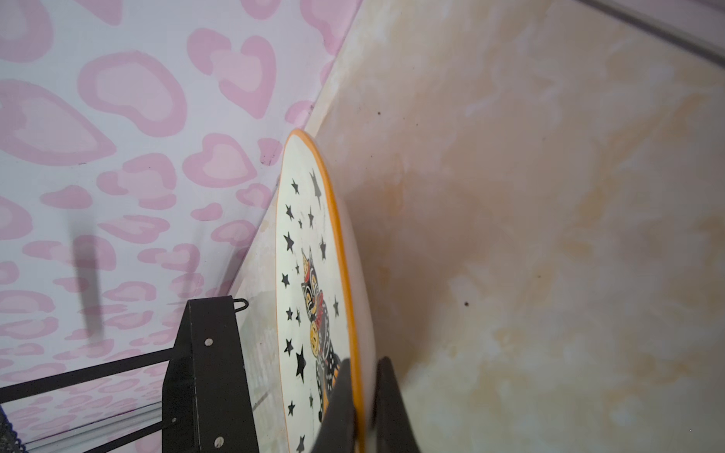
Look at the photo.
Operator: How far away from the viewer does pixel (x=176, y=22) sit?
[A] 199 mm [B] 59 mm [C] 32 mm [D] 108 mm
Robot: [A] 199 mm
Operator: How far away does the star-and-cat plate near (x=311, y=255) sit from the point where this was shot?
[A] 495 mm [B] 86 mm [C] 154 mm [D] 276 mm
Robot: [C] 154 mm
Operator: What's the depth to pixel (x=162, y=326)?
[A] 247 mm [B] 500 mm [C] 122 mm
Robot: [B] 500 mm
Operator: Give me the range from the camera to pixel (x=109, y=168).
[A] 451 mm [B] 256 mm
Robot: [B] 256 mm
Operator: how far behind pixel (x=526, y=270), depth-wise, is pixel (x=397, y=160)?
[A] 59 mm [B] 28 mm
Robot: [A] 59 mm
